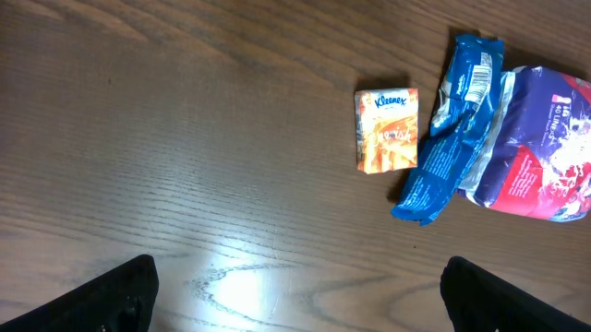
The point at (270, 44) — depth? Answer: approximately 10.2 in
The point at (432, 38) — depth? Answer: approximately 11.3 in
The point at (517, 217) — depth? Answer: approximately 13.9 in
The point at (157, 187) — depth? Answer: approximately 10.6 in
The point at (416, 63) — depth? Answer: approximately 11.4 in
